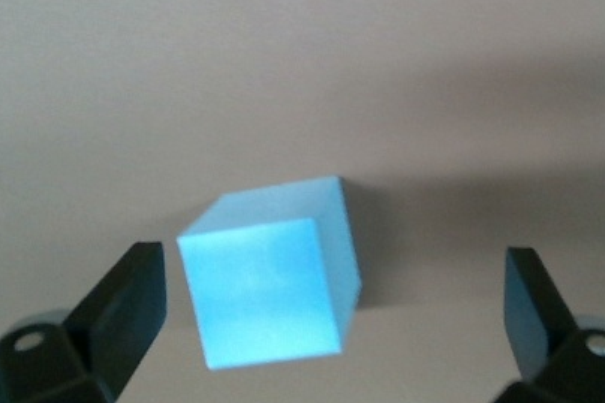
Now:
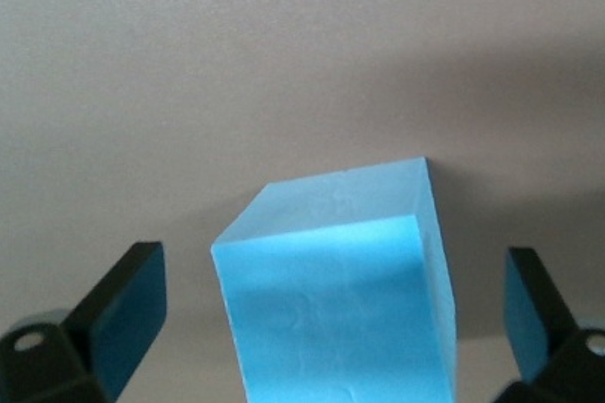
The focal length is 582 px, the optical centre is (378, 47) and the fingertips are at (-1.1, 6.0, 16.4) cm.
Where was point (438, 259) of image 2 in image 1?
[339, 248]
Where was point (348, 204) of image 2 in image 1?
[275, 210]
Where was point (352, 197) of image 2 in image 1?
[279, 205]
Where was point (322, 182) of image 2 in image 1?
[262, 192]
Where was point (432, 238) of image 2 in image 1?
[333, 233]
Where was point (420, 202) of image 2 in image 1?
[326, 208]
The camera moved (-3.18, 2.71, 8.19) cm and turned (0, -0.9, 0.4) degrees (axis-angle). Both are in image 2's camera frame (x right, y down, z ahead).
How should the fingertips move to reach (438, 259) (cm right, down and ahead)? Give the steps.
In image 1: (339, 248)
Lens distortion: small
Corrected for the turn = (339, 248) rotated by (0, 0.9, -0.4) degrees = (350, 248)
Disparity in x = 350 - 438 = -88 px
Pixels from centre = 350 - 378 = -28 px
Depth = (focal length · move right - pixels from centre · move ahead) / disparity = (582 · (-3.18) - (-28) · 8.19) / (-88) = (-1850.76 - (-229.32)) / (-88) = -1621.44 / (-88) = 18.4 cm
Right of the camera = (x - centre x) · depth / focal length = (438 - 378) · 18.4 / 582 = 1.9 cm
Down from the camera = (y - centre y) · depth / focal length = (259 - 47) · 18.4 / 582 = 6.7 cm
From the fingertips = (right, down, depth) - fingertips = (1.9, 6.7, 18.4) - (-1.1, 6.0, 16.4) = (3.0, 0.7, 2.0) cm
Between the fingers? no
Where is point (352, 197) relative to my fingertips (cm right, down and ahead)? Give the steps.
In image 1: (279, 205)
Lens distortion: small
Corrected for the turn = (279, 205) rotated by (0, 0.9, -0.4) degrees = (289, 205)
Disparity in x = 289 - 352 = -63 px
Pixels from centre = 289 - 378 = -89 px
Depth = (focal length · move right - pixels from centre · move ahead) / disparity = (582 · (-3.18) - (-89) · 8.19) / (-63) = (-1850.76 - (-728.91)) / (-63) = -1121.85 / (-63) = 17.8 cm
Right of the camera = (x - centre x) · depth / focal length = (352 - 378) · 17.8 / 582 = -0.8 cm
Down from the camera = (y - centre y) · depth / focal length = (197 - 47) · 17.8 / 582 = 4.6 cm
From the fingertips = (right, down, depth) - fingertips = (-0.8, 4.6, 17.8) - (-1.1, 6.0, 16.4) = (0.3, -1.4, 1.4) cm
Between the fingers? no
